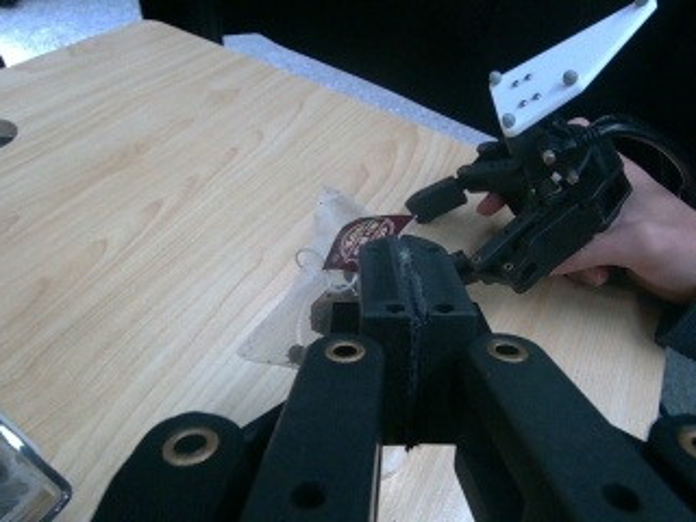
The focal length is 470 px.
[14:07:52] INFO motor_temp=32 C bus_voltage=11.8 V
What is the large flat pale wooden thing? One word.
Table
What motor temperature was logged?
32 C
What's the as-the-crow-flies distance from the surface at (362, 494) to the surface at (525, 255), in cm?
23.3cm
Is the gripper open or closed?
It looks closed.
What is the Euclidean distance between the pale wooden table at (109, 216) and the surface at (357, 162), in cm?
19.6cm
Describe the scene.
A black gripper reaches over a pale wood-grain surface, where a translucent pouch with a dark red tag is lying. On the right, a person's hand is beside another black mechanical device with a white plate attached. The background is dark, with some grey floor visible.
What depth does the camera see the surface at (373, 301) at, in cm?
8.7cm
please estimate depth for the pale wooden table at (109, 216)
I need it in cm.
33.1cm
